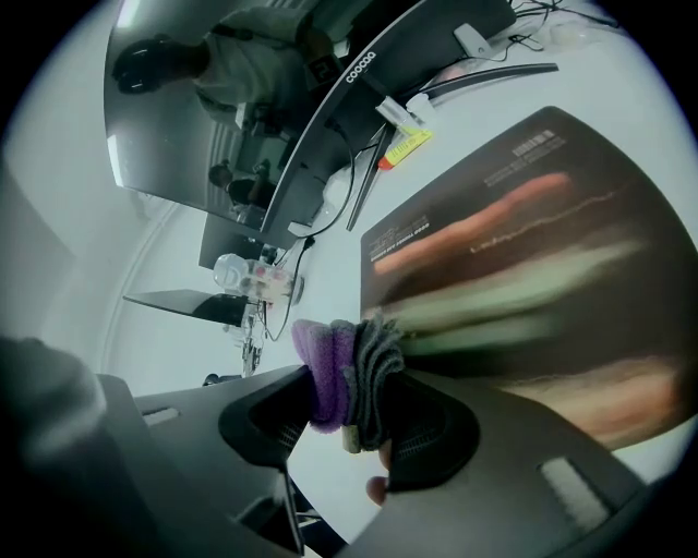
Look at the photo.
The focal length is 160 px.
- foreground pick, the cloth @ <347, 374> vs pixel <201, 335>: cloth @ <347, 374>
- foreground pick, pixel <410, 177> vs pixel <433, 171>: pixel <433, 171>
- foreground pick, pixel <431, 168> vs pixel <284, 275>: pixel <431, 168>
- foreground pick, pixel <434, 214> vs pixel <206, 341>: pixel <434, 214>
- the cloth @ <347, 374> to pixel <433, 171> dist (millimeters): 185
